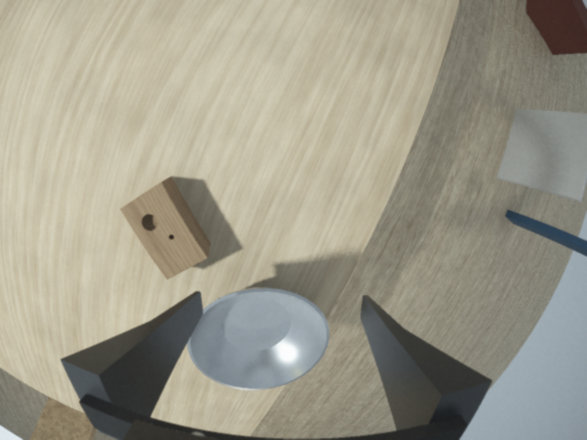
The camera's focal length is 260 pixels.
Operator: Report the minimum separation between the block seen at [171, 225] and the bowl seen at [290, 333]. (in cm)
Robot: 3 cm
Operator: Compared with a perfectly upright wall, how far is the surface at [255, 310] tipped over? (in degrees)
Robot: 90°
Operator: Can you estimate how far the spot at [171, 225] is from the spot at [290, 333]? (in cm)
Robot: 16 cm
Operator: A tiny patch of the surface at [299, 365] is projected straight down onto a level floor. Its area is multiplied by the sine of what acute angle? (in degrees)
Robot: 30°
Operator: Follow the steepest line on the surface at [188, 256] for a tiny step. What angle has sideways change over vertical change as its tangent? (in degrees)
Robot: 90°
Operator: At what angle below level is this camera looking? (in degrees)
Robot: 69°
